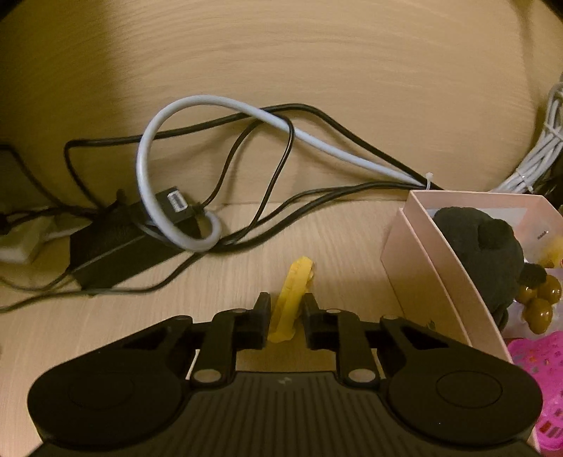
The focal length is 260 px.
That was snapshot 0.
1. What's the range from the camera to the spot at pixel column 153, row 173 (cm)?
21.5 cm.
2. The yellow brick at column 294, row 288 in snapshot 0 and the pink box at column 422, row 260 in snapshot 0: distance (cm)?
7.8 cm.
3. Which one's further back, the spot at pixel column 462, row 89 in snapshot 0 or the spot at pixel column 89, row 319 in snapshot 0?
The spot at pixel column 462, row 89 in snapshot 0.
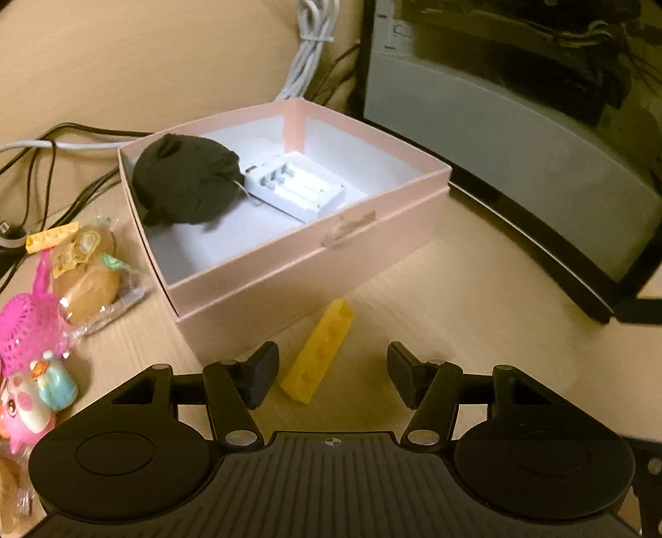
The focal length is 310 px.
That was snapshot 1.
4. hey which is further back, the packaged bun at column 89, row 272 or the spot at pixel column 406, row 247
The spot at pixel column 406, row 247.
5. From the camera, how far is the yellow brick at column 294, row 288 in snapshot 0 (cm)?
14.7 cm.
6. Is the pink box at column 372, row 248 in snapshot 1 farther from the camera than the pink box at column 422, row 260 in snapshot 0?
Yep.
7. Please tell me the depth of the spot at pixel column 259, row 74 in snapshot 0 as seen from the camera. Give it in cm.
17.1 cm.
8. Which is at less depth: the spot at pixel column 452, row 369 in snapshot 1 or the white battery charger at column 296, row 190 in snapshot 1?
The spot at pixel column 452, row 369 in snapshot 1.
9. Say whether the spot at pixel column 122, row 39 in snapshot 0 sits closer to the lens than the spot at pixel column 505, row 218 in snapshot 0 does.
Yep.
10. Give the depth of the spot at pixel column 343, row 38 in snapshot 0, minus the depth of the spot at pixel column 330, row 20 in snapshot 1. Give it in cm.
-10.6 cm.
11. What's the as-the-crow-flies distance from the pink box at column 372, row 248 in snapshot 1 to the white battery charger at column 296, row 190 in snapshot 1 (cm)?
10.1 cm.
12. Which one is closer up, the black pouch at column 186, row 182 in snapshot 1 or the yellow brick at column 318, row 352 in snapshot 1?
The yellow brick.
